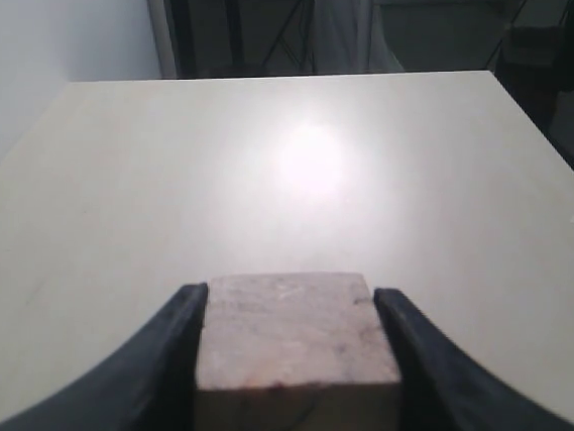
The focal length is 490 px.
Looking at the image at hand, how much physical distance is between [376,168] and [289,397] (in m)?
0.53

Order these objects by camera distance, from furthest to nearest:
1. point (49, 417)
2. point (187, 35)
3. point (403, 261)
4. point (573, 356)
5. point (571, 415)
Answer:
point (187, 35) → point (403, 261) → point (573, 356) → point (571, 415) → point (49, 417)

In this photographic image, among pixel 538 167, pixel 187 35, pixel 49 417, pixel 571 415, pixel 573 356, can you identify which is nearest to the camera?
pixel 49 417

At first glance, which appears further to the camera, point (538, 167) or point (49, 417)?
point (538, 167)

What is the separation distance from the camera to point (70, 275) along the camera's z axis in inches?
18.26

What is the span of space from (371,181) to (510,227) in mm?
154

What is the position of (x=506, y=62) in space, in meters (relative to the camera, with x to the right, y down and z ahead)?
(0.885, -0.618, 1.982)

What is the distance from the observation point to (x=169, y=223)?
0.52 m

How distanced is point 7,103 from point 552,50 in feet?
6.70

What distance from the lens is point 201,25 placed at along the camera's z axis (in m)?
2.90

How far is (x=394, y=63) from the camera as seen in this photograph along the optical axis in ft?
7.54

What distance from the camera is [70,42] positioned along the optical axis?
0.81 meters

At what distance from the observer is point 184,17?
1730 mm

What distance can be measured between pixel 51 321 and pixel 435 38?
2.40 metres

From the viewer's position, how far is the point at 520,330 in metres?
0.40

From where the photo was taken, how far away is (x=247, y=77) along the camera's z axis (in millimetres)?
2411

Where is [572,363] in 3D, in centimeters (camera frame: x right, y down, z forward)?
(21.2, 11.0, 37.7)

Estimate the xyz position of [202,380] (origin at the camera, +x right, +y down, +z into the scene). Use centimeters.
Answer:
(-1.4, 2.7, 8.5)

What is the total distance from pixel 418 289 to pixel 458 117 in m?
0.34

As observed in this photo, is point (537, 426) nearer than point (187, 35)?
Yes

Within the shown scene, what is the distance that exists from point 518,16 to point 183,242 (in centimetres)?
228.4

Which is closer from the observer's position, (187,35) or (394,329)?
(394,329)

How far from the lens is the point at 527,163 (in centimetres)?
59.3
